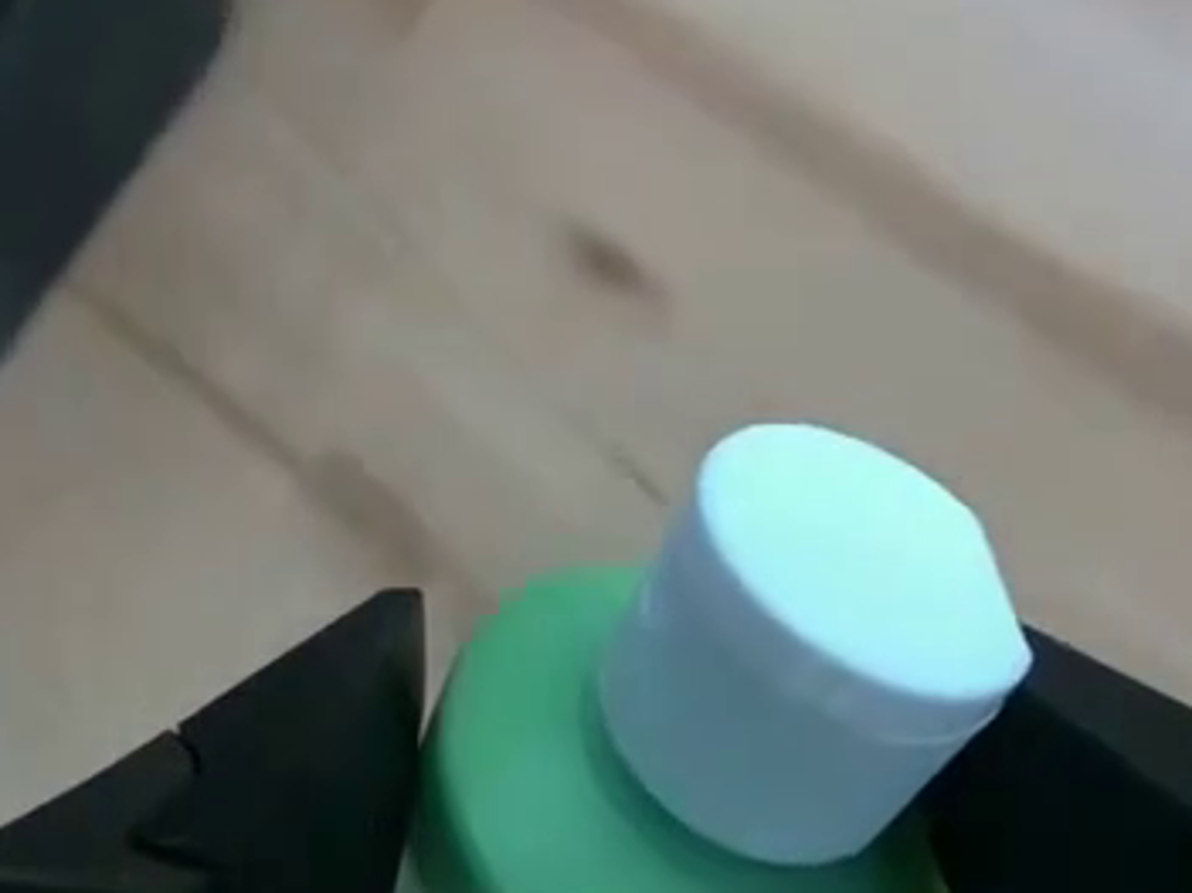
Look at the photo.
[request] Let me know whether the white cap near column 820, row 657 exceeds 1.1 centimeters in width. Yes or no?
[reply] Yes
